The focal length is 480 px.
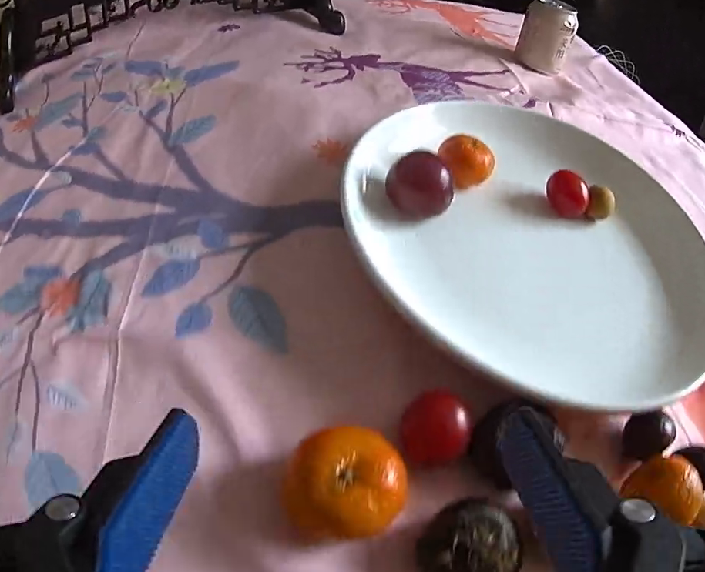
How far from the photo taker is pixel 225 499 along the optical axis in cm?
17.0

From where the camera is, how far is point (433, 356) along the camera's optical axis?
0.743 ft

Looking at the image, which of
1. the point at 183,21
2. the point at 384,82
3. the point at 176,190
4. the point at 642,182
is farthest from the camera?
the point at 183,21

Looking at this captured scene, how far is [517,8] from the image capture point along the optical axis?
41.53 inches

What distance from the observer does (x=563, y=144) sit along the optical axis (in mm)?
338

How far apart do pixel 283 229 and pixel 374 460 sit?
15.3cm

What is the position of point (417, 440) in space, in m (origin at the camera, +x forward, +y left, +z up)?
(0.178, -0.026, -0.061)

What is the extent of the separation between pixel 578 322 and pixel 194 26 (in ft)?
1.679

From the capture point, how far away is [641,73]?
1.156 m

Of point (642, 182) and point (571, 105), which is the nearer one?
point (642, 182)

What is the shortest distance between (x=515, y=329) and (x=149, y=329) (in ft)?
0.608

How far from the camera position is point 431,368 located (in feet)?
0.730

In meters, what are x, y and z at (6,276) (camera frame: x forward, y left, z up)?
(0.225, 0.204, 0.006)

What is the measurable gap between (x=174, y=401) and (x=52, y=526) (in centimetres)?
13.4

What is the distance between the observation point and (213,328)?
22.3 cm

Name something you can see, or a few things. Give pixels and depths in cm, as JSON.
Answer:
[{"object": "mandarin", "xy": [464, 160], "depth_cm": 28.9}, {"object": "white plate", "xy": [542, 323], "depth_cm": 24.1}, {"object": "tomato", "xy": [435, 427], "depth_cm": 17.8}, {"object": "drink can", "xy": [548, 33], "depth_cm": 46.5}, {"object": "small tan longan", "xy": [600, 200], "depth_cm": 29.5}, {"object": "dark red plum", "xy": [419, 183], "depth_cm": 25.7}]

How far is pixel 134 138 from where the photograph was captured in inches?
12.61

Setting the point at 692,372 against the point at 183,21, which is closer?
the point at 692,372
